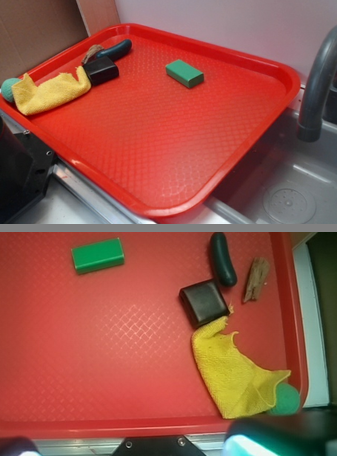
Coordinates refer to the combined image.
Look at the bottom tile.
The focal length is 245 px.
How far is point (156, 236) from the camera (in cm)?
31.1
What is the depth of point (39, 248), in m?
0.308
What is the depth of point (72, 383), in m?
0.294
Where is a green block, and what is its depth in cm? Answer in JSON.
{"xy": [98, 256], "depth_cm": 29.7}
